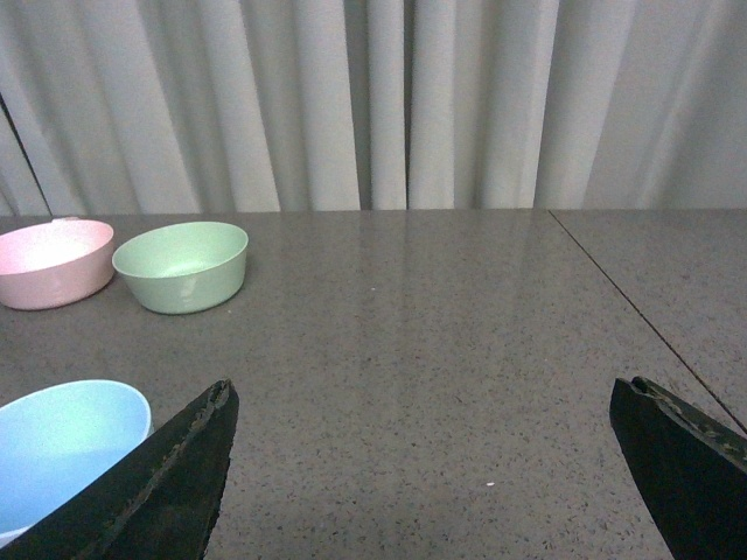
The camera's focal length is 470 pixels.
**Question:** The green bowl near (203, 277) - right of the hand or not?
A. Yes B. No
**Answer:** B

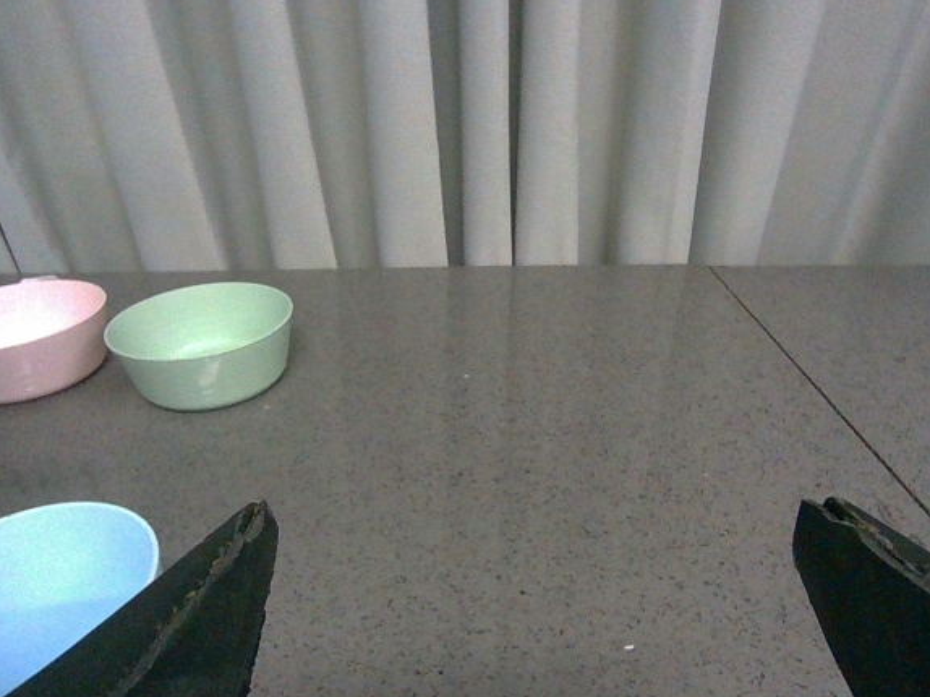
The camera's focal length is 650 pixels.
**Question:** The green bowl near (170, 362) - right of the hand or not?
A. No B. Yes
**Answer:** A

